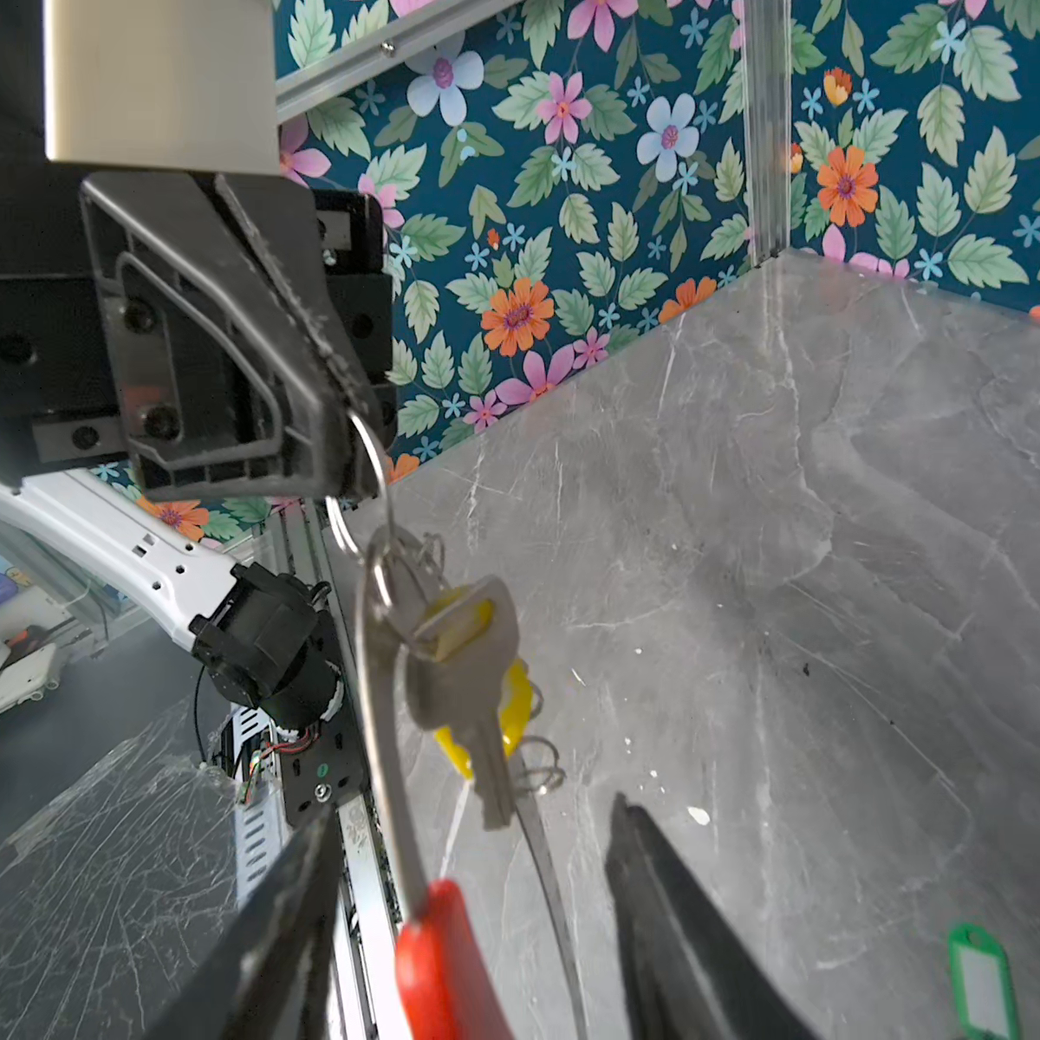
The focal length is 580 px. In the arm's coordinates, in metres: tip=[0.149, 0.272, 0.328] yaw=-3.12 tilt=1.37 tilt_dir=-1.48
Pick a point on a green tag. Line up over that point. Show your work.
Green tag: pixel (984, 994)
Going straight down, the gripper lands: below the image
Error right in the image: about 0.147 m
Error up in the image: about 0.033 m
Image right, in the arm's axes = (cos(yaw), sin(yaw)) = (cos(-3.12), sin(-3.12)) = (-1.000, -0.022)
Image up, in the arm's axes = (-sin(yaw), cos(yaw)) = (0.022, -1.000)
Move = error right * image right + error up * image up = 0.147 * (-1.000, -0.022) + 0.033 * (0.022, -1.000) = (-0.146, -0.036) m
Goal = tip + move = (0.149, 0.272) + (-0.146, -0.036) = (0.003, 0.236) m
Length of the move = sqrt((-0.146)^2 + (-0.036)^2) = 0.150 m
Lined up already (within 0.02 m)? 0.150 >= 0.02, so no
